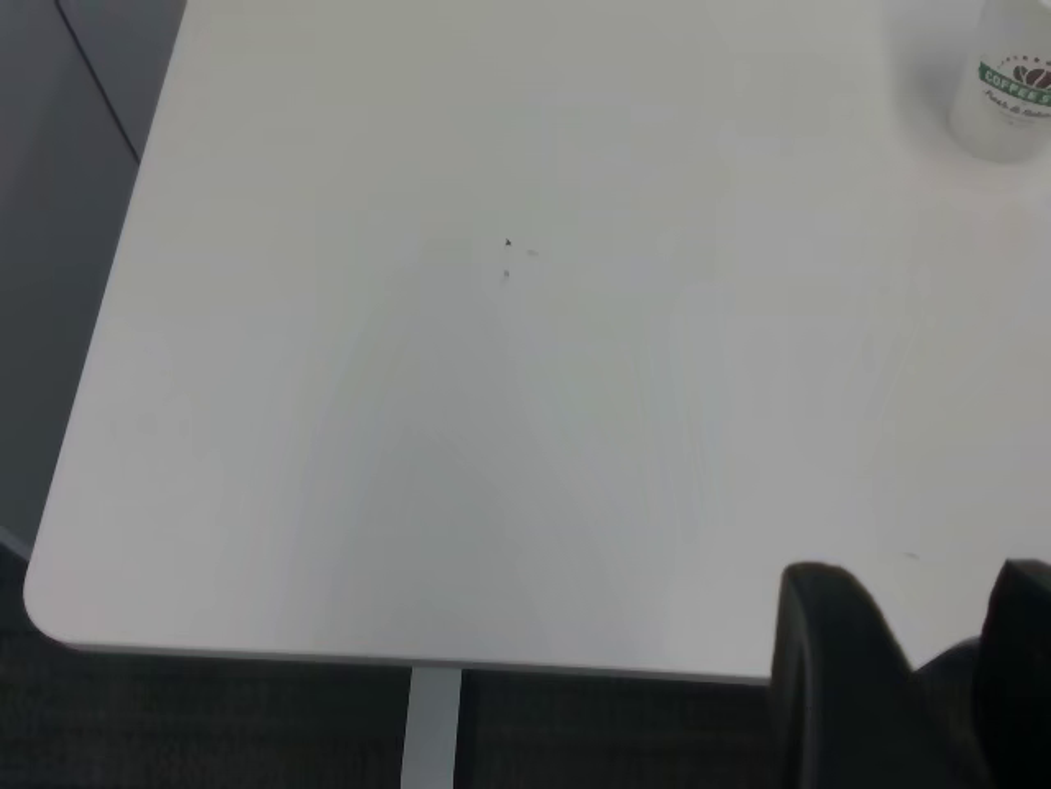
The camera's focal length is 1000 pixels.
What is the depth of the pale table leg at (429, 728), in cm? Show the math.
Actual size ~ 5.8 cm
Edge pixels: (407, 726), (457, 731)
Apparent size = sqrt((457 - 407)**2 + (731 - 726)**2) = 50 px
Distance from the camera = focal length * actual size / apparent size = 1000 * 5.8 / 50 = 116.0 cm
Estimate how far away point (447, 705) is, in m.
1.162
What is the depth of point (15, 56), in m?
0.885
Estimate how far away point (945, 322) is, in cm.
54.4
